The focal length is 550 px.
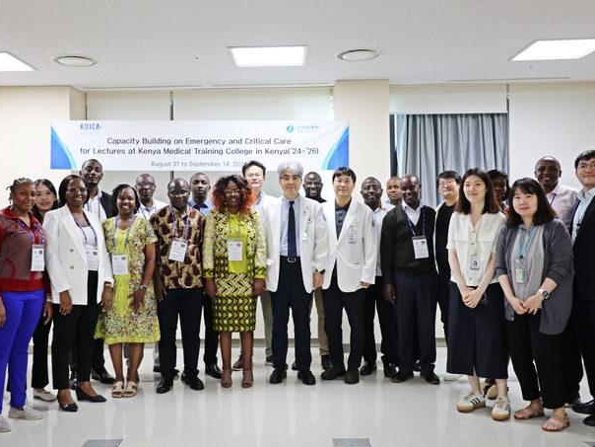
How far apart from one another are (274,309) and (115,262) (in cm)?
137

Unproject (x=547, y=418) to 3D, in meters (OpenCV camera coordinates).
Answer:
(1.71, 1.34, 3.79)

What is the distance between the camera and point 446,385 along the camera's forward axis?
4.67 m

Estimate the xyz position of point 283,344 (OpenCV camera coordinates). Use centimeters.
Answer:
(-12, 104, 468)

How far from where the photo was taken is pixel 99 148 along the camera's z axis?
6589 mm

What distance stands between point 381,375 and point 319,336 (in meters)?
0.74

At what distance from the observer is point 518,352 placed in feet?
12.1

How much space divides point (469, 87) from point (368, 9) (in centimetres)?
311

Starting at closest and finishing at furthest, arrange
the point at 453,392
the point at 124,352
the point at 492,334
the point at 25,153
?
the point at 492,334, the point at 453,392, the point at 124,352, the point at 25,153

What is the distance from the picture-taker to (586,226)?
12.1 feet

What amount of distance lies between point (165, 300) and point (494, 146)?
4.95 meters

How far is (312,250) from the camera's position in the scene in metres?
4.69

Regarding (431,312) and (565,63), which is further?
(565,63)

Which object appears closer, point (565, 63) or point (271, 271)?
point (271, 271)

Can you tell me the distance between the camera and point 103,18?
14.9 ft

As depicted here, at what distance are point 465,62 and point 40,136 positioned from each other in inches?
204

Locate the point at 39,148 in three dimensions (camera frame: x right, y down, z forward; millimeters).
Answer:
(-3248, -944, 6793)

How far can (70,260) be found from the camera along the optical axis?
12.7ft

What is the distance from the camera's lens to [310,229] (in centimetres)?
469

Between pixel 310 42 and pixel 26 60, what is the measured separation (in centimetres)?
301

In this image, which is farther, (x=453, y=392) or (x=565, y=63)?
(x=565, y=63)

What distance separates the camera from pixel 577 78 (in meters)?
6.89

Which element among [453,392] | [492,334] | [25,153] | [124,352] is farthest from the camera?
[25,153]
